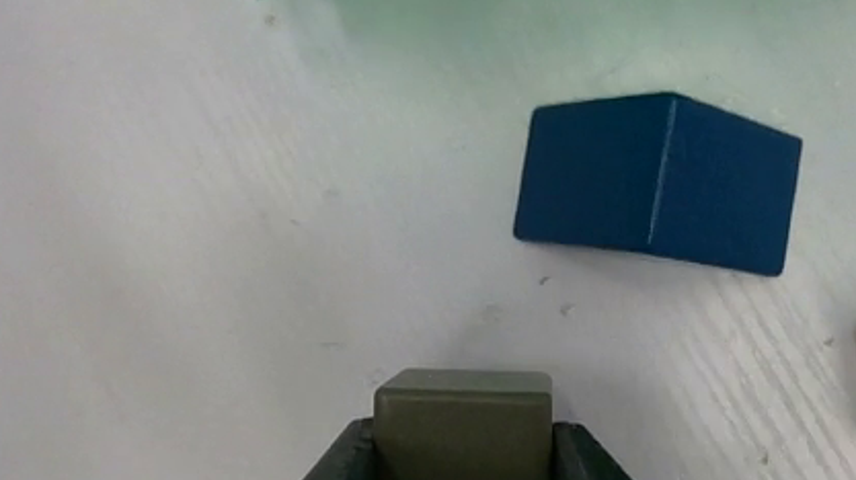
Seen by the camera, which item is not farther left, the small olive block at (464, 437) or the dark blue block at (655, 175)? The dark blue block.
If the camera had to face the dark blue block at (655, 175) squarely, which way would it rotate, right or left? Right.
